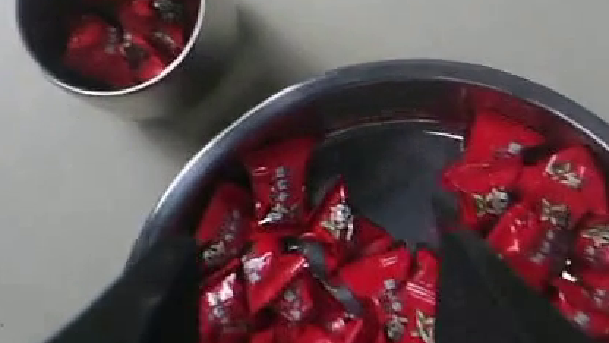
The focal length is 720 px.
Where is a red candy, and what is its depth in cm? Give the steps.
Pixel: (277, 166)
Opposite edges: (279, 144), (279, 225)
Size in pixels = 225 - 144 = 81 px
True size ≈ 3.3 cm
Distance = focal length × true size / size in pixels = 720 × 3.3 / 81 = 29.3 cm
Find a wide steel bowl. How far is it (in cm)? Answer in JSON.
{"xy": [388, 120], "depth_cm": 30.5}
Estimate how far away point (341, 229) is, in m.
0.290
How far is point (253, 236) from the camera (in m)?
0.297
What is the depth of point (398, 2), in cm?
32.0
